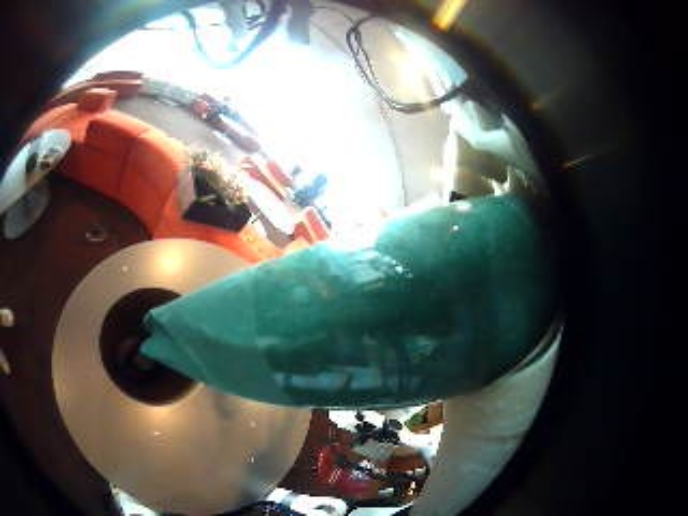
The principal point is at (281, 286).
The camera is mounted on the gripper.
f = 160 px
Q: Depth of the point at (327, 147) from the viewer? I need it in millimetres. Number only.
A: 3451
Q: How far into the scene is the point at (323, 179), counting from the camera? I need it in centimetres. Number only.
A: 428.5
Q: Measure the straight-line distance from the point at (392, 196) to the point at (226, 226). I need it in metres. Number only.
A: 5.165
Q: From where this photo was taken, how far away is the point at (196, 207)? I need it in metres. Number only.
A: 0.606
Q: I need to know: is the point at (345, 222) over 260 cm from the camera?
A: yes
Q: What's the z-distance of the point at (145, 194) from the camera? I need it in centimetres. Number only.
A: 80.5
